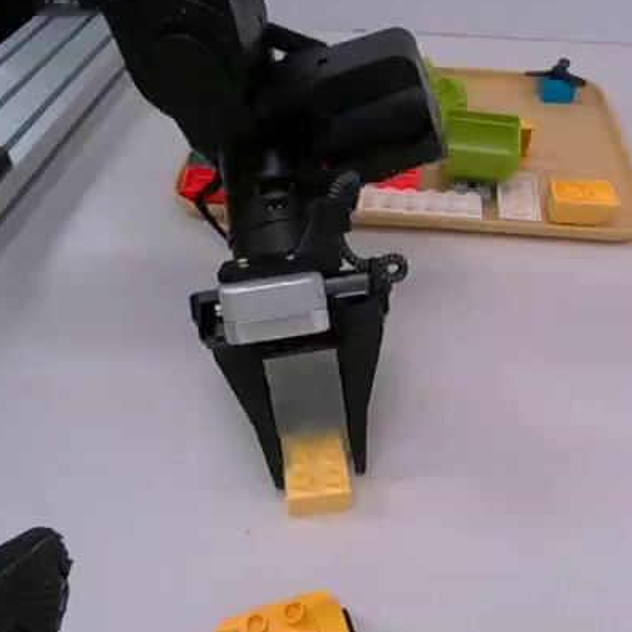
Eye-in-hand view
sideways move to the white brick seen at (421, 205): Right by 4.0 centimetres.
lateral correction for the yellow brick seen at (583, 202): Right by 16.1 centimetres.
the yellow brick seen at (583, 202) depth: 47.3 centimetres.
